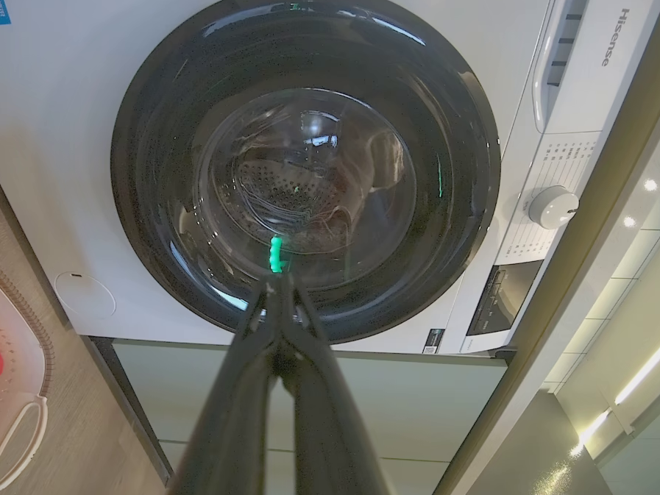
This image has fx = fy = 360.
- the spot at pixel (146,104) depth estimate: 37.6 centimetres
- camera-nearest of the spot at pixel (56,340) and the spot at pixel (270,142): the spot at pixel (270,142)
- the spot at pixel (385,183) range from camera: 47.6 centimetres
- camera depth of the spot at pixel (25,349): 41.7 centimetres
- the spot at pixel (458,225) z distance from camera: 46.0 centimetres
- measured distance the spot at pixel (270,142) to the spot at pixel (146,104): 15.2 centimetres
- distance camera to the spot at pixel (625,71): 38.7 centimetres
